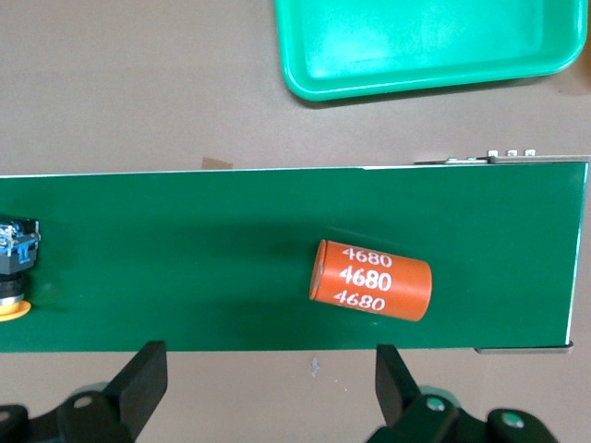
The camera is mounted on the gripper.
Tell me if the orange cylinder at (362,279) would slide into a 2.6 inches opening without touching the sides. yes
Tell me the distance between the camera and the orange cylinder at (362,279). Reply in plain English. Roughly 9.5 inches from the viewpoint.
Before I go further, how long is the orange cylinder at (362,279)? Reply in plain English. Maybe 3.2 inches.
